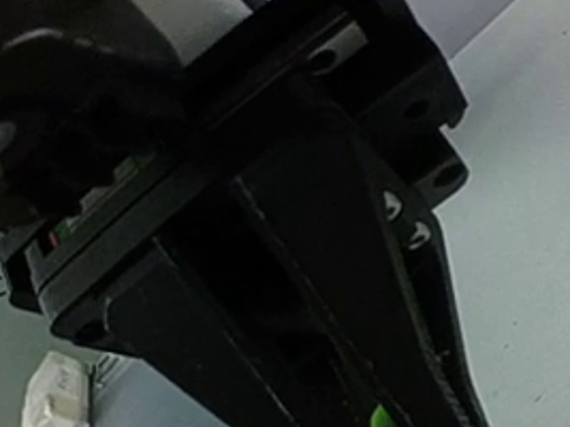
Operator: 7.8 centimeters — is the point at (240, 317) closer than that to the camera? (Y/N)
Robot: N.
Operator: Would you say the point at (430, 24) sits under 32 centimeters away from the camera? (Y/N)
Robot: N.
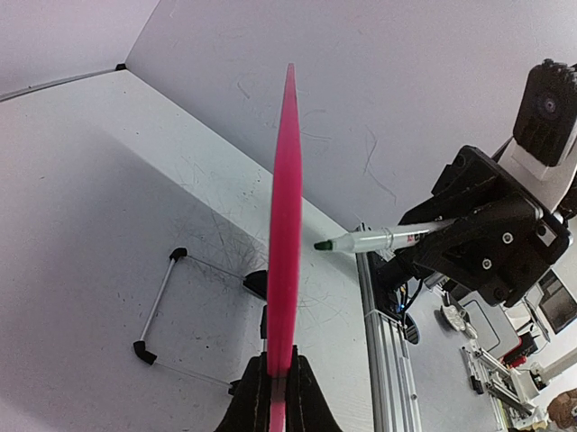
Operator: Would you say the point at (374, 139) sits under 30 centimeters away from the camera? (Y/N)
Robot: N.
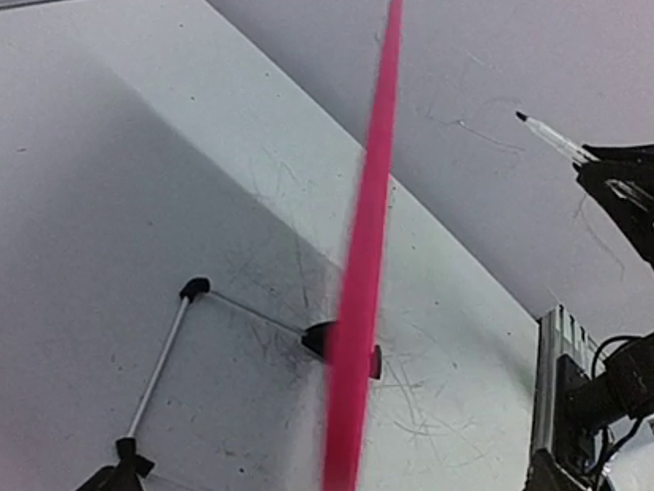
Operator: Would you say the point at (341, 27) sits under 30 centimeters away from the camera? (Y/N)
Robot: N.
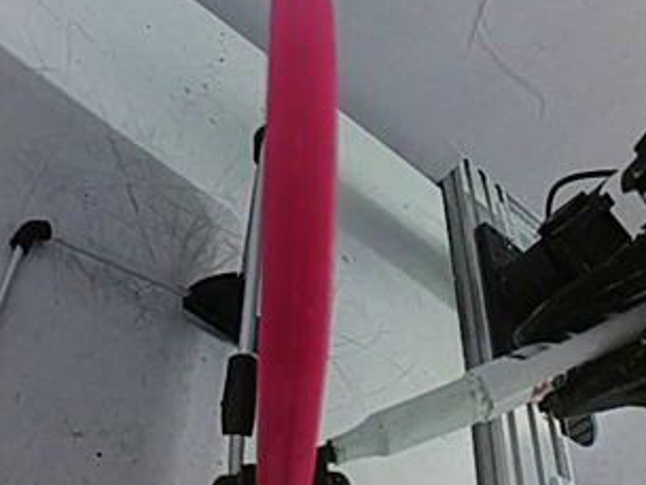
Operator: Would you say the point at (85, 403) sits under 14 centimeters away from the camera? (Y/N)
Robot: N.
